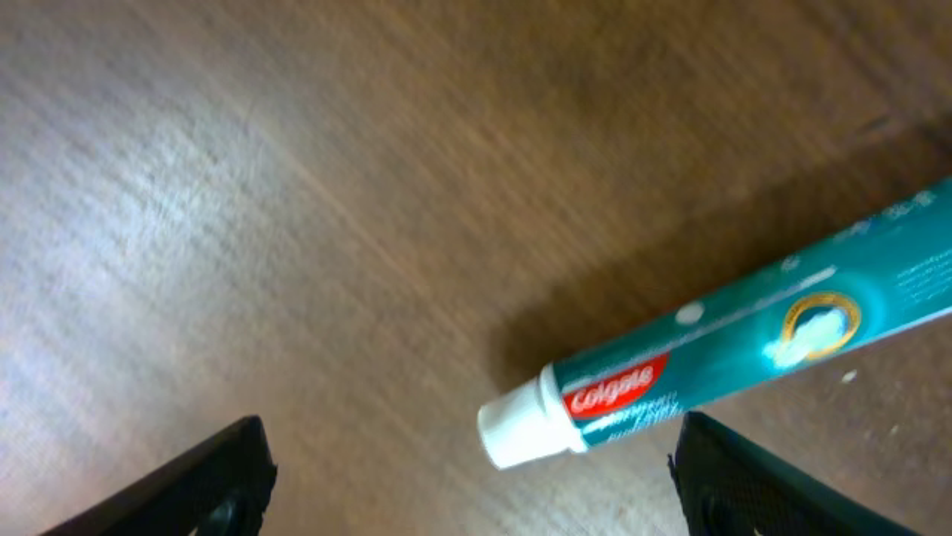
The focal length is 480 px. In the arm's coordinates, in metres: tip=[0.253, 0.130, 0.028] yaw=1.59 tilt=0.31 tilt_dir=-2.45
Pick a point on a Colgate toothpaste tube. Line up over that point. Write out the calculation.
Colgate toothpaste tube: pixel (860, 288)
Where the gripper would land: (502, 361)
Offset right in the image: about 0.075 m
Offset up in the image: about 0.030 m
Image right, in the arm's axes = (cos(yaw), sin(yaw)) = (cos(1.59), sin(1.59)) = (-0.019, 1.000)
Image up, in the arm's axes = (-sin(yaw), cos(yaw)) = (-1.000, -0.019)
Move = offset right * image right + offset up * image up = 0.075 * (-0.019, 1.000) + 0.030 * (-1.000, -0.019) = (-0.031, 0.074) m
New position = tip + move = (0.253, 0.130) + (-0.031, 0.074) = (0.222, 0.204) m
Distance to move = sqrt((-0.031)^2 + 0.074^2) = 0.080 m
Lined up before the move (within 0.02 m)? 0.080 >= 0.02, so no
